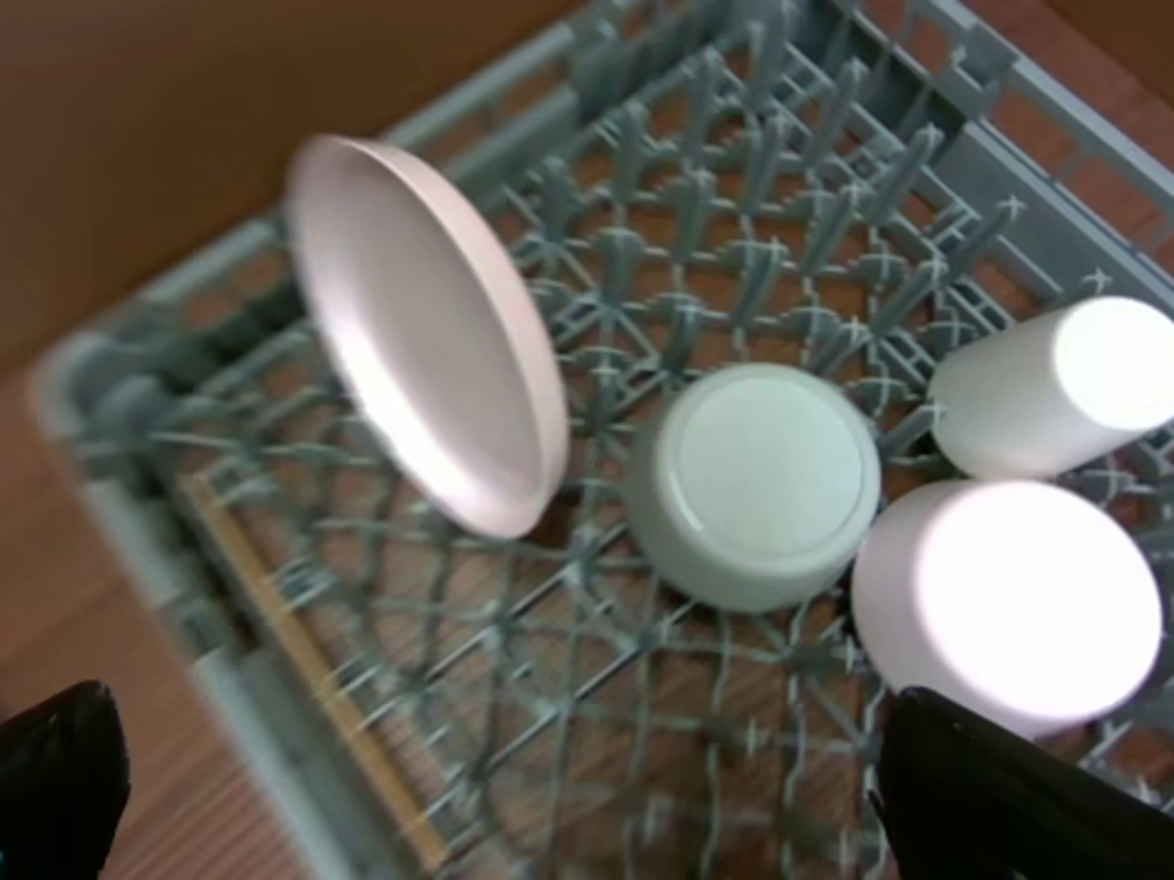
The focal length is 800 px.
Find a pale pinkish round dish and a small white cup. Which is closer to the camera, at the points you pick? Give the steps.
Pale pinkish round dish: at (431, 331), depth ~ 35.2 cm
Small white cup: at (1070, 387), depth ~ 31.6 cm
Comparison: 31.6 < 35.2
Answer: small white cup
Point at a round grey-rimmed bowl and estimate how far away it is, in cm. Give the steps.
Location: (764, 485)
Edge pixels: (694, 596), (807, 371)
Span in the image = sqrt((807 - 694)**2 + (596 - 371)**2) = 252 px
Physical span ~ 11.4 cm
Depth = focal length * physical span / span in the image = 800 * 11.4 / 252 = 36.2 cm
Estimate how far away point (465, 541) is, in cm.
42.7
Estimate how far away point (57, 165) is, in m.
0.399
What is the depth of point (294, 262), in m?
0.418
